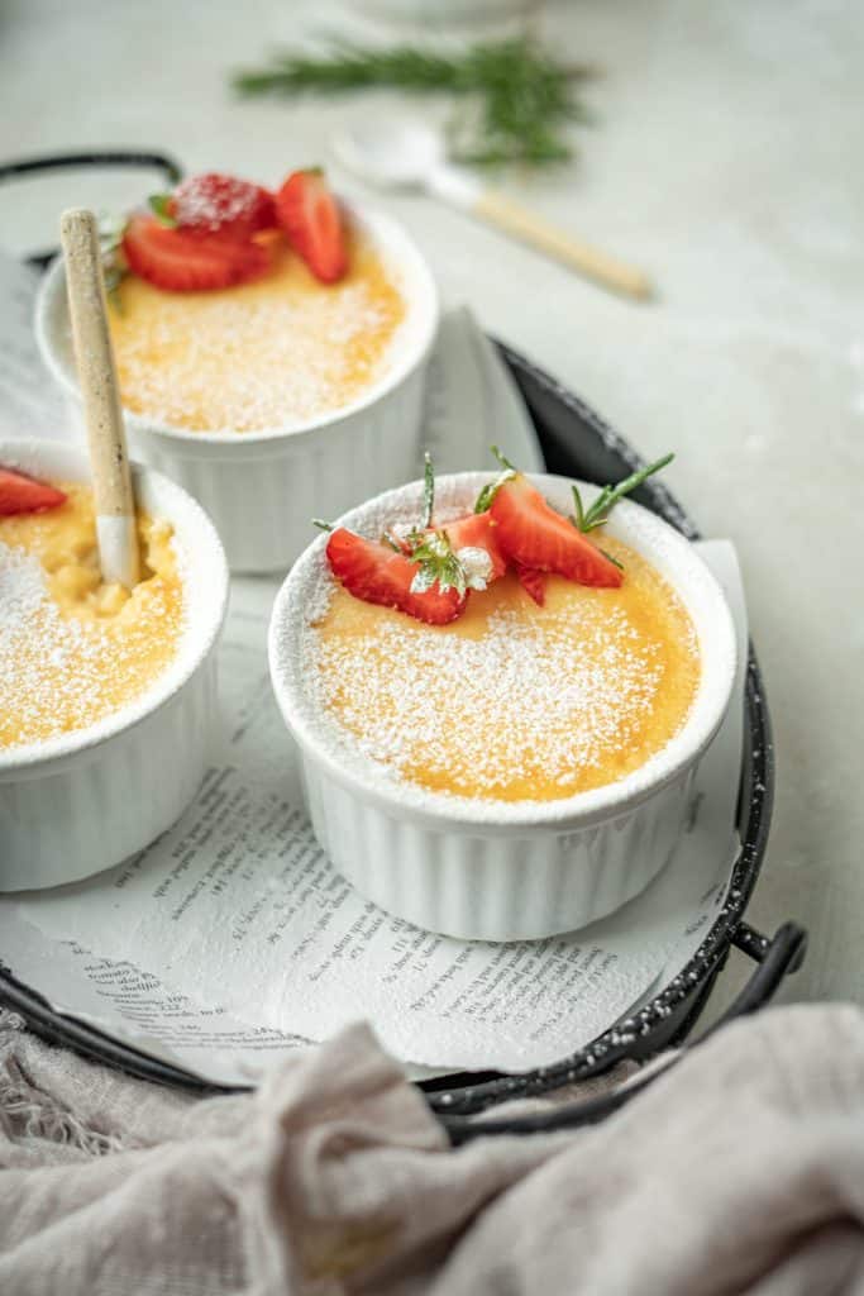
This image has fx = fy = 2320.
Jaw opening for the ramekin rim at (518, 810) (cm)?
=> 9.1
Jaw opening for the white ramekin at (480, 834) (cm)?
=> 8.9
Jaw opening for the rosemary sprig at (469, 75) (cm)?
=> 3.3
